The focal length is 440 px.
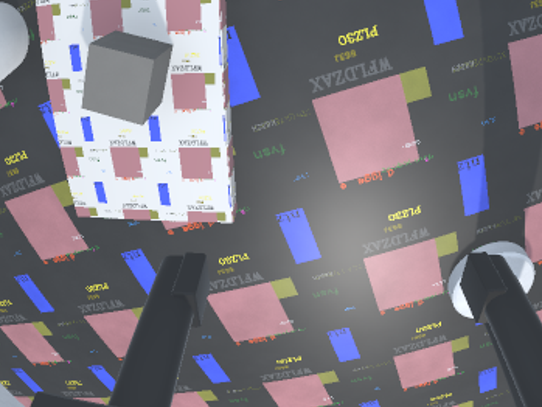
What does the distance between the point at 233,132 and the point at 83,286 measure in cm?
25.1

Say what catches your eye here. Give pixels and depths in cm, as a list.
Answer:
- book (194,95): 30.0 cm
- block (126,76): 25.0 cm

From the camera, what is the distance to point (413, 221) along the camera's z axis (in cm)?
37.3

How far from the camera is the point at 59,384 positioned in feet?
1.847

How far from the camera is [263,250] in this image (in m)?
0.398

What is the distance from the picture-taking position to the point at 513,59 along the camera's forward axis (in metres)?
0.290

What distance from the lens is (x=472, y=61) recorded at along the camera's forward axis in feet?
0.964

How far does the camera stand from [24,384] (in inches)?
22.88

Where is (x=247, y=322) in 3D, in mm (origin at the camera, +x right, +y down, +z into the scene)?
(-25, 125, 451)

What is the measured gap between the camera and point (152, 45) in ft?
0.875

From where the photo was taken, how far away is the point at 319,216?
0.375 m

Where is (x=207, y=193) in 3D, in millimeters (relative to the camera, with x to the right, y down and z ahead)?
(-50, -8, 342)
